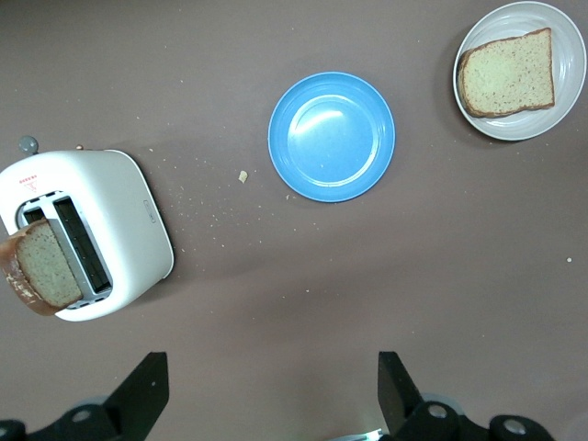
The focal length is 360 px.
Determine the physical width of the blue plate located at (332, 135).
about 20 cm
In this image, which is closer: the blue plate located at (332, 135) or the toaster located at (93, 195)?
the toaster
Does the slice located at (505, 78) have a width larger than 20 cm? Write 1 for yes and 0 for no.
0
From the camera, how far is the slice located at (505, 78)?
about 54 cm
